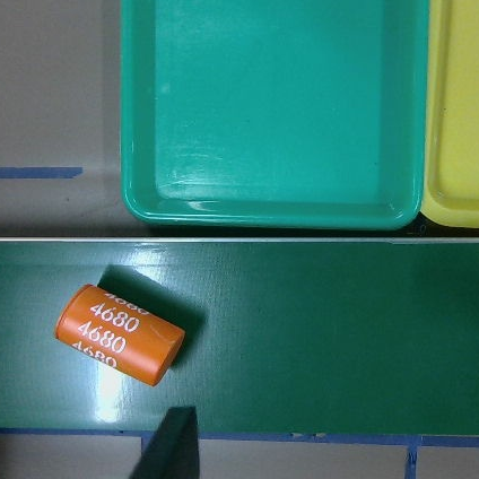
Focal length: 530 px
Along the gripper's pointing direction, would the orange cylinder @ x=101, y=324 lie beyond a 53cm advance? Answer yes or no.
no
is the gripper right of the orange cylinder @ x=101, y=324
Answer yes or no.
yes
